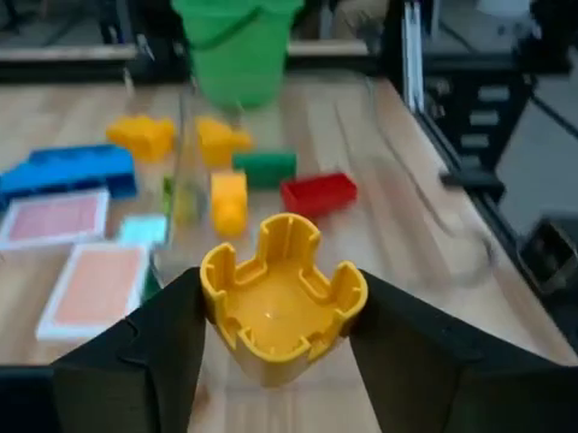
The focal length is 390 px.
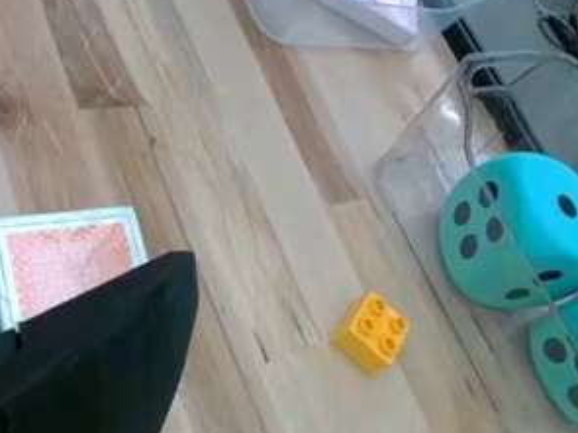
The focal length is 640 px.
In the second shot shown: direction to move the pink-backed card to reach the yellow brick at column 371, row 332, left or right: right
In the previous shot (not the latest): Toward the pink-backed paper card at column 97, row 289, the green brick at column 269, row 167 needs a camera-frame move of 0.133 m left, 0.103 m down and 0.100 m back.
